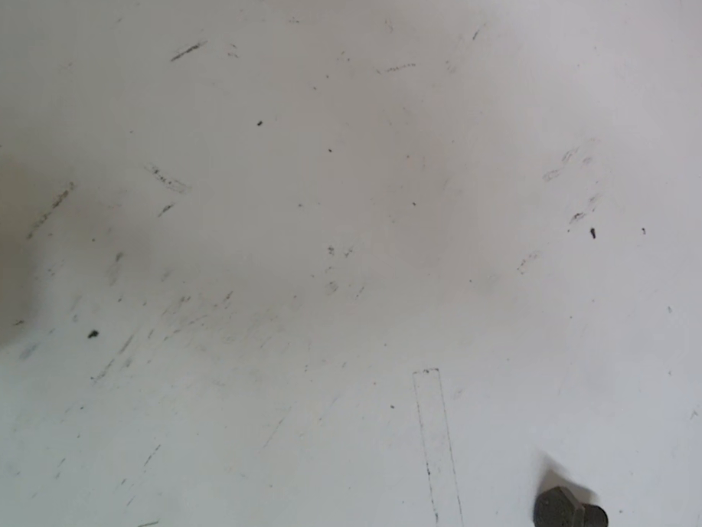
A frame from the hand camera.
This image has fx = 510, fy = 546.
The extra depth of the surface at <608, 316> over the surface at <259, 135> is 0.03 m.
The distance between the lens and the surface at <480, 259> is 0.23 m.
Comparing the surface at <223, 391> and the surface at <687, 521>, the more distant object is the surface at <687, 521>.
The Euclidean distance from the surface at <532, 34> to the surface at <223, 391> measures 0.21 m.
The surface at <608, 316> lies at a distance from the surface at <259, 135> of about 0.18 m.
The camera is separated from the surface at <532, 34> by 0.26 m.
The depth at the surface at <211, 400> is 0.19 m.
